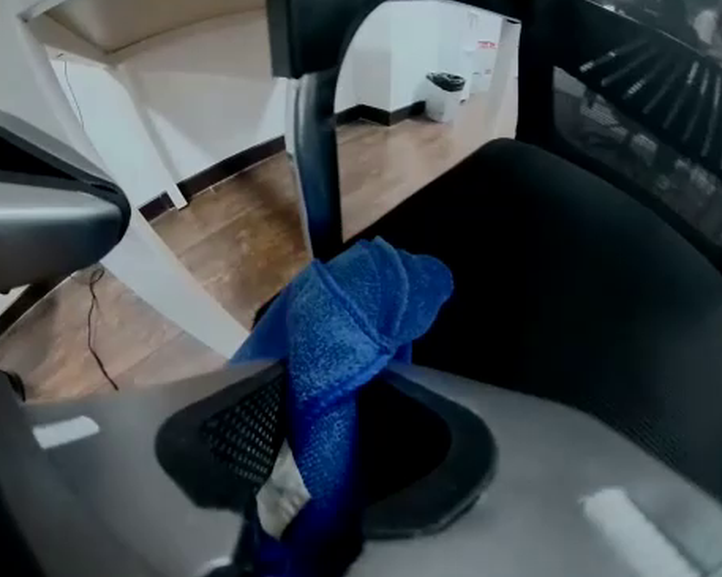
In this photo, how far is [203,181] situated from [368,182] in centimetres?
82.4

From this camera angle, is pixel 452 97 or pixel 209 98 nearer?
pixel 209 98

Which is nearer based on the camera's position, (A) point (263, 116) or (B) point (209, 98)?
(B) point (209, 98)

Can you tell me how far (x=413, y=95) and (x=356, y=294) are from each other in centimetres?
168.3

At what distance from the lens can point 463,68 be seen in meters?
1.321

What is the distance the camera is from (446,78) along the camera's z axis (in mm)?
1093

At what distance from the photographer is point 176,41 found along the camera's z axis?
433 mm

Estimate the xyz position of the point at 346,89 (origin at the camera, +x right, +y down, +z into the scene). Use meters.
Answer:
(-0.058, -1.198, 1.134)

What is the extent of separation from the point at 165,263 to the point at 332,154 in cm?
21.2

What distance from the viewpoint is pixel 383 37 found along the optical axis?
828mm

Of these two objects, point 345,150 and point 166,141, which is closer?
point 166,141

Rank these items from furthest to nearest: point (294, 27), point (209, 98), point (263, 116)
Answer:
point (263, 116) → point (209, 98) → point (294, 27)

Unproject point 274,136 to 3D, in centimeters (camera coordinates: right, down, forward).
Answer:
(-45.6, -80.0, 104.6)

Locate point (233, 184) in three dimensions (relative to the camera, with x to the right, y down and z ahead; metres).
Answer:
(-0.627, -0.497, 0.987)

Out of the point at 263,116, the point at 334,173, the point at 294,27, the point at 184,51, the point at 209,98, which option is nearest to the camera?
the point at 294,27

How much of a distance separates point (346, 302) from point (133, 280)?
231 millimetres

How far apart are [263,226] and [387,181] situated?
1.874 ft

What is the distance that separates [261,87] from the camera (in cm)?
81.0

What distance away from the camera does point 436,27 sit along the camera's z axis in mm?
912

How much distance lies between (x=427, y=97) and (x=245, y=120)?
1176 mm

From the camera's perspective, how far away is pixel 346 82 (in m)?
1.096

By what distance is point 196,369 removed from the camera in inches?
22.52

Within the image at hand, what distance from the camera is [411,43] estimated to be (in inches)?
35.93
